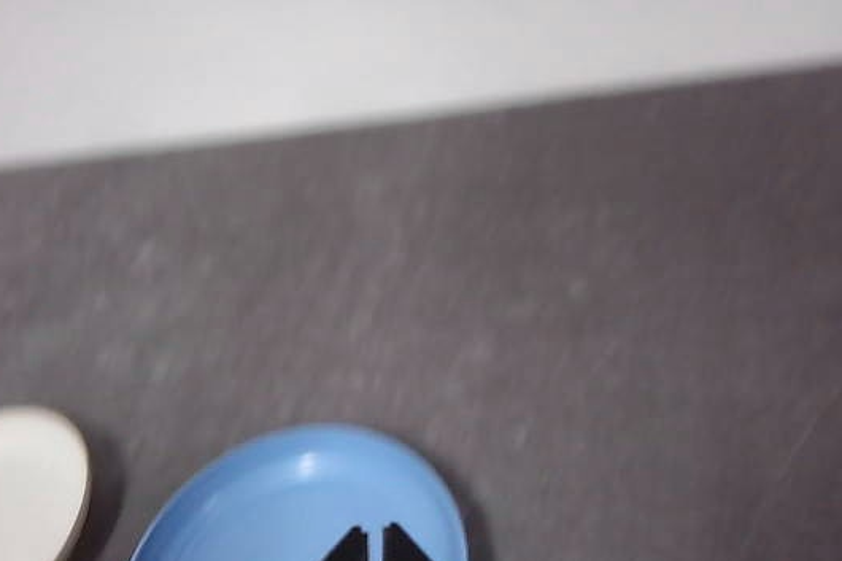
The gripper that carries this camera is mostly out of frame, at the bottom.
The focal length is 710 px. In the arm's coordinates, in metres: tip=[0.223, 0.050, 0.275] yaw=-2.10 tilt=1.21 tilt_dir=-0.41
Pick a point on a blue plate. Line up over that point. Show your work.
Blue plate: at (272, 541)
Spot straight below the gripper: below the image
Gap right in the image ≈ -0.136 m
Gap up in the image ≈ 0.180 m
Image right, in the arm's axes = (cos(yaw), sin(yaw)) = (cos(-2.10), sin(-2.10)) = (-0.505, -0.863)
Image up, in the arm's axes = (-sin(yaw), cos(yaw)) = (0.863, -0.505)
Move = gap right · image right + gap up · image up = -0.136 · (-0.505, -0.863) + 0.180 · (0.863, -0.505) = (0.224, 0.026) m
Target = tip + move = (0.223, 0.050) + (0.224, 0.026) = (0.447, 0.076) m
Distance to move = √(0.224² + 0.026²) = 0.226 m
Lined up already (within 0.02 m)? 0.226 ≥ 0.02, so no
